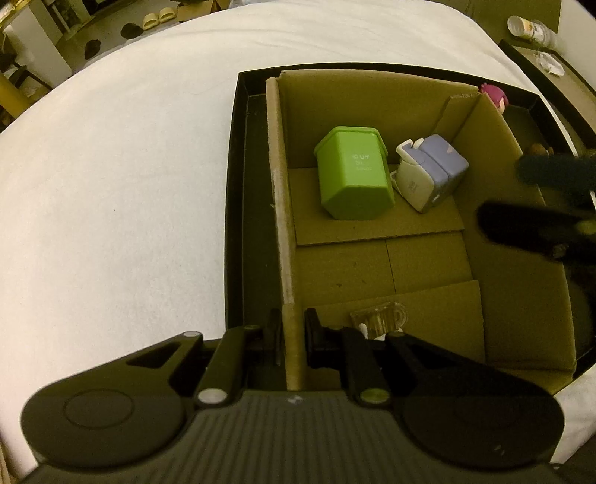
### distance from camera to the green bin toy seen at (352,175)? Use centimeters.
~16.3 cm.

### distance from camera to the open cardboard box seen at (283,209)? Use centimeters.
~10.8 cm.

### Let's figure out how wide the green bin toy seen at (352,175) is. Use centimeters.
~4.7 cm.

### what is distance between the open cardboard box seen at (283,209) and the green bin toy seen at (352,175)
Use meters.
~0.075 m.

